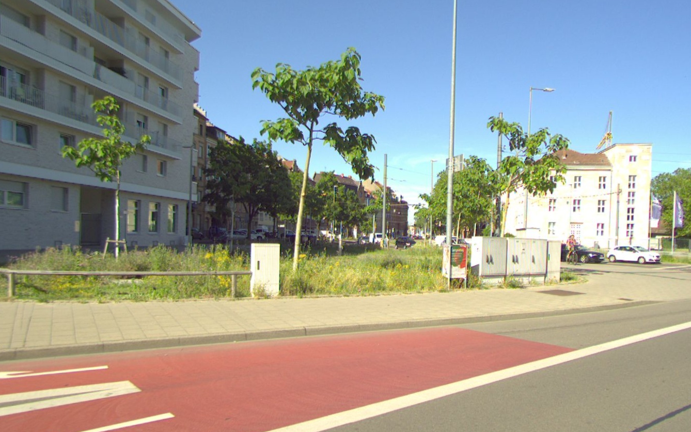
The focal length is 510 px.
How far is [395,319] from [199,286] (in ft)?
16.7

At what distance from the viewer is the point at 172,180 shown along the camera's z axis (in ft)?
136

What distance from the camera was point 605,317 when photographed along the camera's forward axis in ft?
33.7

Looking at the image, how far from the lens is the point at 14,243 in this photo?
87.2ft

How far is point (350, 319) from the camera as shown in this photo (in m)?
8.78

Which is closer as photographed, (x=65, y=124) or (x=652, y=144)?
(x=65, y=124)

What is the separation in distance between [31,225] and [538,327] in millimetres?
27752

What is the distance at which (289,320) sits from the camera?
857 cm

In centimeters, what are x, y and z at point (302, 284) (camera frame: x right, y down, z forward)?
(-101, 159, 1215)

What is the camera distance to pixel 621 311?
1122cm

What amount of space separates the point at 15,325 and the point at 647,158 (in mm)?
85989

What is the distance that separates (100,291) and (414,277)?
7955mm

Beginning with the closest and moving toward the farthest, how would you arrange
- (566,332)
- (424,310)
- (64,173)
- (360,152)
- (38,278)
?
(566,332)
(424,310)
(38,278)
(360,152)
(64,173)

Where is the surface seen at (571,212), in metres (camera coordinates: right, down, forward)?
(35.19, -0.56, 79.94)

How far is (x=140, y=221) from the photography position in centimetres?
3788

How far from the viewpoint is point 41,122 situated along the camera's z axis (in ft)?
91.1

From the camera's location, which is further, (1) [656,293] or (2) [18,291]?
(1) [656,293]

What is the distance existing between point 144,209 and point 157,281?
27.9 meters

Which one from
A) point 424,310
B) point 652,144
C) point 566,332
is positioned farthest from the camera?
point 652,144

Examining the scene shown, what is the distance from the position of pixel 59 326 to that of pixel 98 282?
5264mm

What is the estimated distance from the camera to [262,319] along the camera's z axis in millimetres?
8566

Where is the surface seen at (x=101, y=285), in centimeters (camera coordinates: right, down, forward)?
(-555, 153, 1162)

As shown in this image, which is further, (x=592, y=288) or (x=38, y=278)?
(x=592, y=288)
